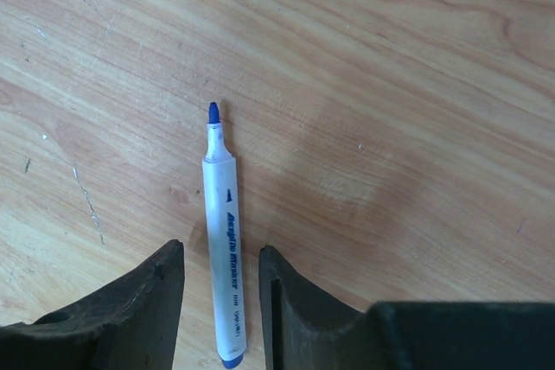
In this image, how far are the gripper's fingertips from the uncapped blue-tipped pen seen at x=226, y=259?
About 0.2 inches.
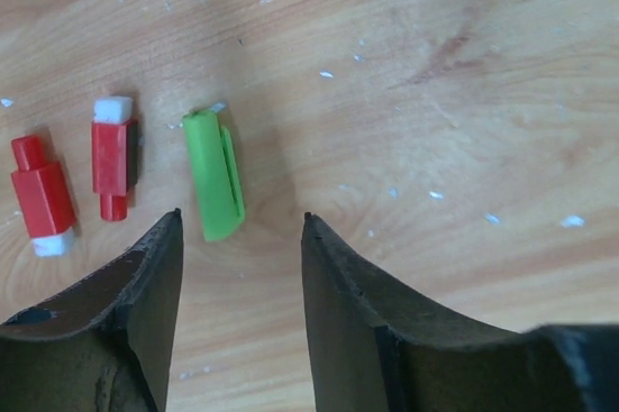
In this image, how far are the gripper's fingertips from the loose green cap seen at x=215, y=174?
About 0.7 inches.
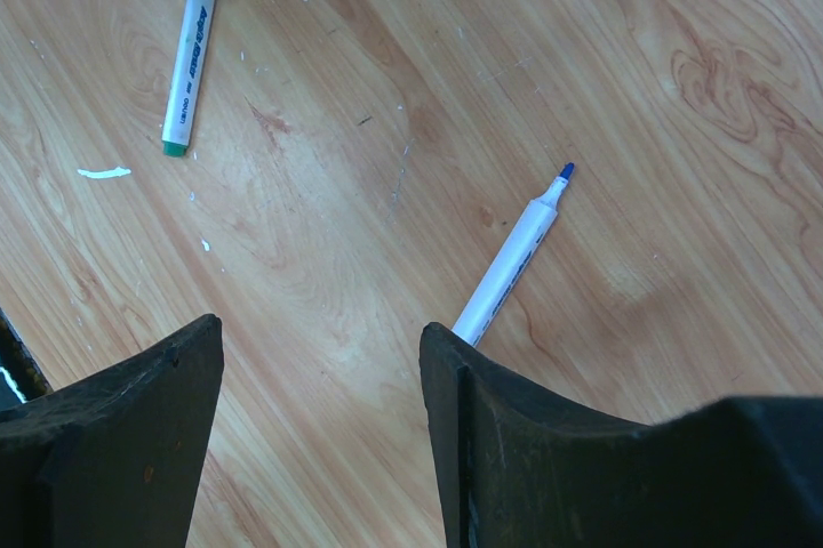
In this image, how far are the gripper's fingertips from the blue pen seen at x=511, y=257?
About 4.2 inches.
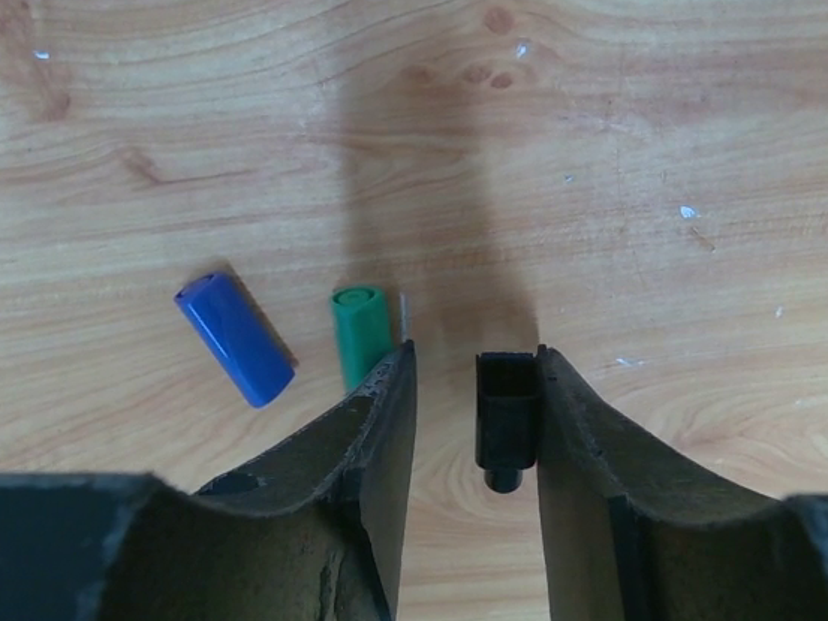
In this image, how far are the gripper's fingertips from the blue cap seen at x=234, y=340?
About 2.1 inches.
